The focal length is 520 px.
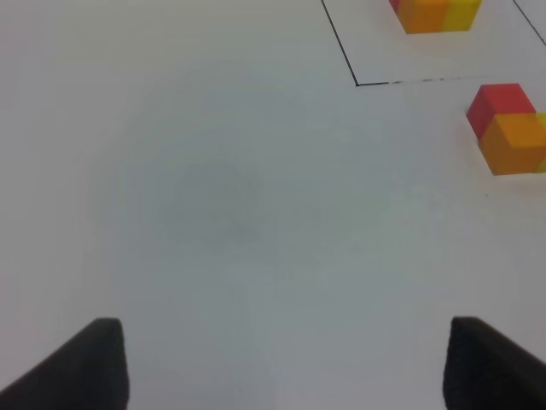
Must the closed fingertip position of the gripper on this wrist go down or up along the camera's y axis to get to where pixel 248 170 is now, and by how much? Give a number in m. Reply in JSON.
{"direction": "up", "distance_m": 0.064}

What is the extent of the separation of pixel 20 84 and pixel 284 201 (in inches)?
11.40

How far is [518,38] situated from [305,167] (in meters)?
0.33

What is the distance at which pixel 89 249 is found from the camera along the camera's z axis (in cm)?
40.5

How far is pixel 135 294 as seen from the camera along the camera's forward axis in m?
0.39

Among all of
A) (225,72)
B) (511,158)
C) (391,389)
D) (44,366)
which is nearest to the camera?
(44,366)

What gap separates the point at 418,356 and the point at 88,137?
339 mm

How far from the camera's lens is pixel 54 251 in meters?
0.40

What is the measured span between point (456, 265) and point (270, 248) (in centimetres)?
15.0

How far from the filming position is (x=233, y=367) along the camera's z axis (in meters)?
0.36

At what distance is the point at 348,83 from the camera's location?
0.55 meters

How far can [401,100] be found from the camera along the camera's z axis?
534mm

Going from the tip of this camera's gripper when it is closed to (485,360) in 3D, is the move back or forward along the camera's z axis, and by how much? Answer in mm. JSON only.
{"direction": "back", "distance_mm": 21}

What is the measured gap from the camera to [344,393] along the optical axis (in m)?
0.35

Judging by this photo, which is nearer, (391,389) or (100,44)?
(391,389)

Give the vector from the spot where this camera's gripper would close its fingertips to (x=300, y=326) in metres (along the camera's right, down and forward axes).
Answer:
(0.013, 0.056, 0.254)

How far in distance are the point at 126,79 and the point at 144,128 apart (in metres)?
0.07

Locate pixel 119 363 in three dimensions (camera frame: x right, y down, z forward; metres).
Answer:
(-0.036, 0.035, 0.118)

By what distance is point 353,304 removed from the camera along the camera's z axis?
392 mm

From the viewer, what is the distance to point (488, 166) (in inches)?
19.11

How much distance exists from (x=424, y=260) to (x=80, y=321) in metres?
0.27

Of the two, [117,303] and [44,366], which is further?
[117,303]

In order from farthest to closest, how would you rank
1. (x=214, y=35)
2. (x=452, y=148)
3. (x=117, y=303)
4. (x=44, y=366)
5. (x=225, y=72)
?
(x=214, y=35), (x=225, y=72), (x=452, y=148), (x=117, y=303), (x=44, y=366)

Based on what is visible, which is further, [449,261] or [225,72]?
[225,72]

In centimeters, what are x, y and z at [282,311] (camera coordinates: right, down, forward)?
(0.4, 7.7, 38.5)

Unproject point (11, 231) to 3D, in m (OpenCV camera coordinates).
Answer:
(-0.209, 0.018, 0.411)

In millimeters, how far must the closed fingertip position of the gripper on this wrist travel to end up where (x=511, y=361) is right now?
48
